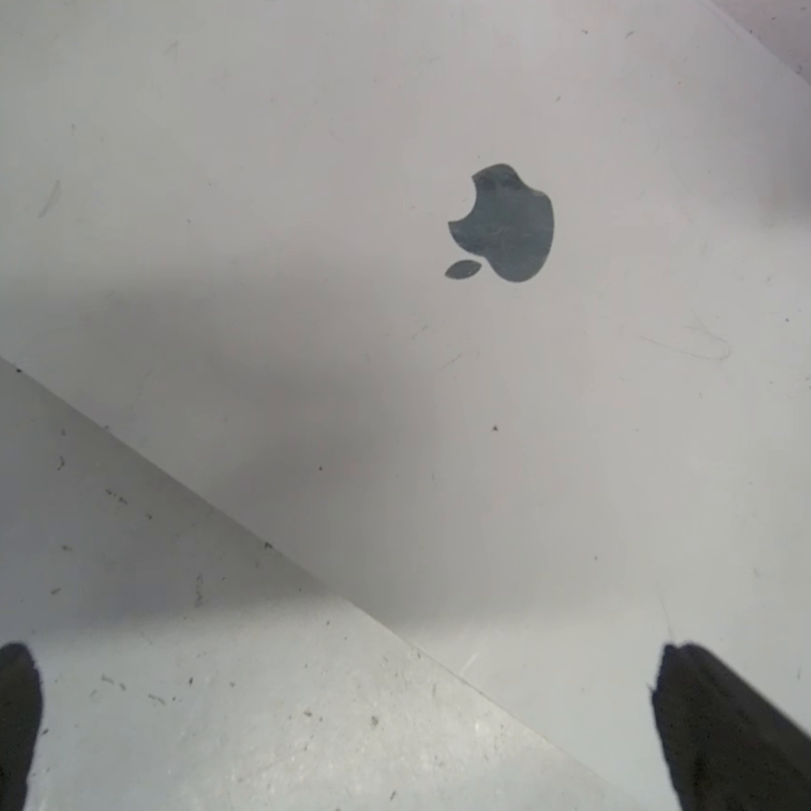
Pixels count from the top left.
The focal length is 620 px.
How much distance separates the camera from the apple logo? Report lengths in mm. Answer: about 181 millimetres
How wide should I open the fingers to get around the apple logo? Report lengths in mm. Answer: about 26 millimetres
